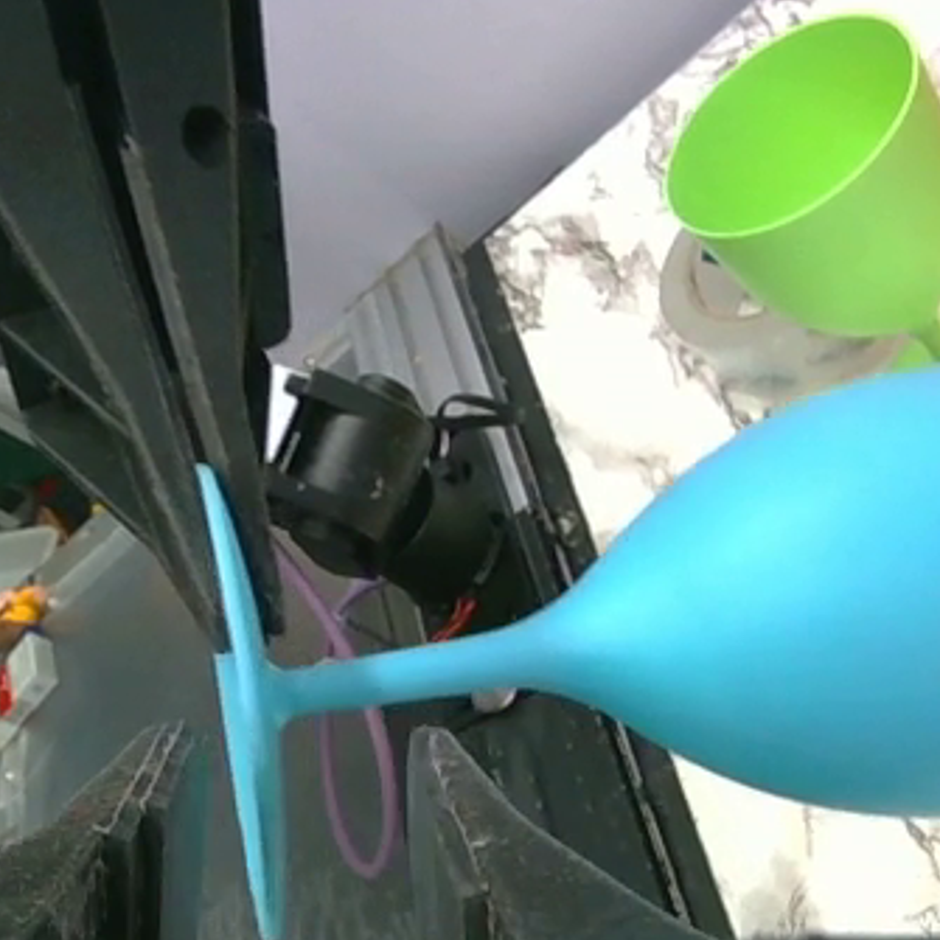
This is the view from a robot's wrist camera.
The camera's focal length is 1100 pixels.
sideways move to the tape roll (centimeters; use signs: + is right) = 20.0
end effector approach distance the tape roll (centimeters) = 32.4
